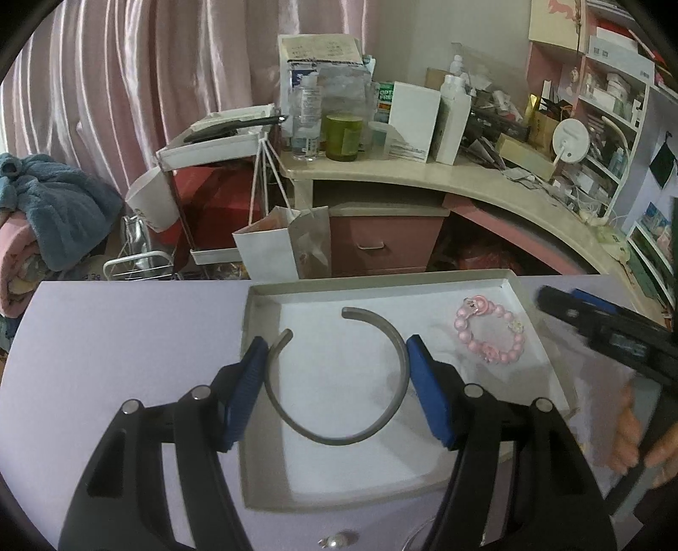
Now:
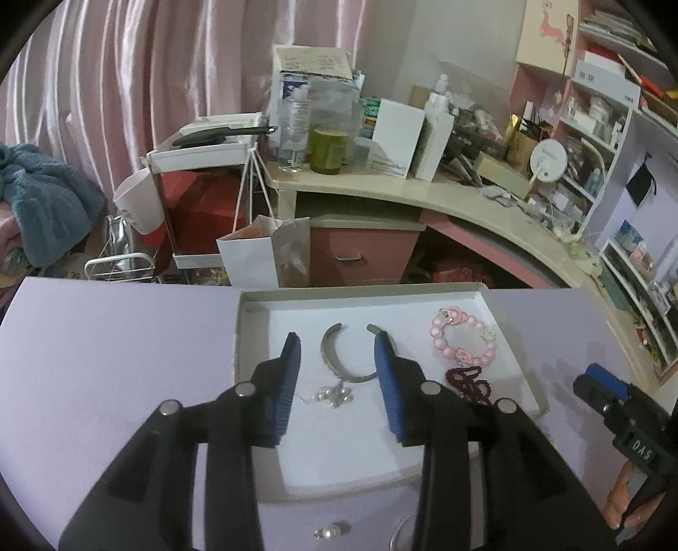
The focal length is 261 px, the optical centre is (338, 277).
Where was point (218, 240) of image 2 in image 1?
[234, 234]
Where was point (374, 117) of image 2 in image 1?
[388, 101]
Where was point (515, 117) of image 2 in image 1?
[534, 97]
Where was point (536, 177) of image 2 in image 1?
[559, 158]
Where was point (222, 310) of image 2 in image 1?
[232, 305]
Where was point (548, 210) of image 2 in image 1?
[573, 192]
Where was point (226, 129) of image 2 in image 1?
[237, 122]
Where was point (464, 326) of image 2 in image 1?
[491, 317]
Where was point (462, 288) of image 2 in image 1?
[488, 276]
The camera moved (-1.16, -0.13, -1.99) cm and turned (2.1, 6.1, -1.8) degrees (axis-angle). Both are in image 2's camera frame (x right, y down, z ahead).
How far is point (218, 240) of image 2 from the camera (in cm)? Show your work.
Same point in image 1: (234, 234)
Lens distortion: too large to triangulate
Depth by eye ~ 47.1 cm
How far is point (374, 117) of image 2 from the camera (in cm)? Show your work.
Same point in image 1: (388, 101)
Lens distortion: too large to triangulate
Depth by eye ~ 54.2 cm
